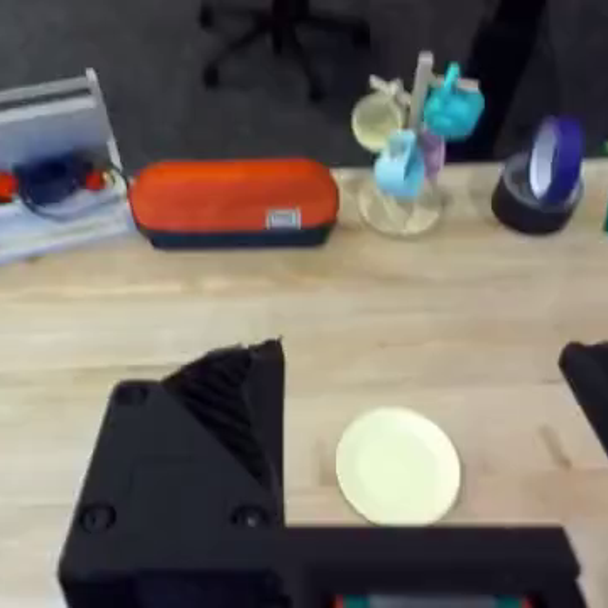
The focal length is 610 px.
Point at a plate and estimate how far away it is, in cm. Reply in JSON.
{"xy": [399, 466], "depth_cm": 57.4}
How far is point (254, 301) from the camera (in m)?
0.68
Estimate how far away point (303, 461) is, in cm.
58.0
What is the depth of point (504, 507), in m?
0.56
